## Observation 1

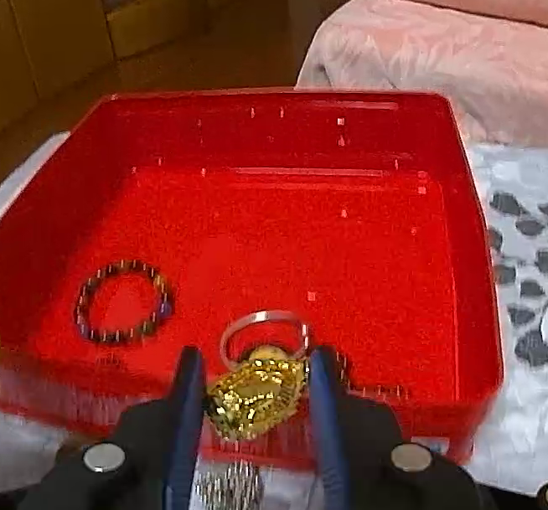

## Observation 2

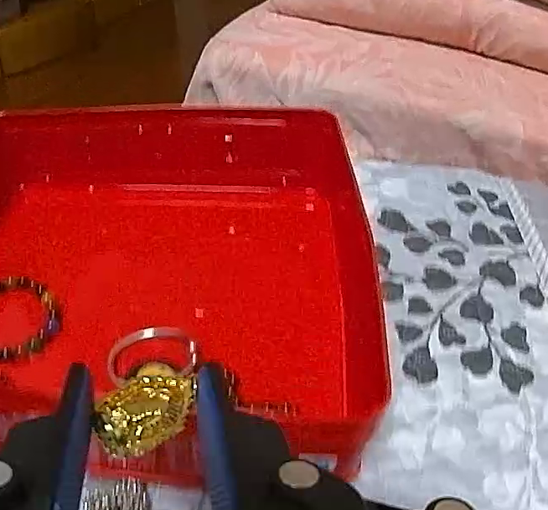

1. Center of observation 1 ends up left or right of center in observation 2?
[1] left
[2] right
1
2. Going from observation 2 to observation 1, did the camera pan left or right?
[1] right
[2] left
2
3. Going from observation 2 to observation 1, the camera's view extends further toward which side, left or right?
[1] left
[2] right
1
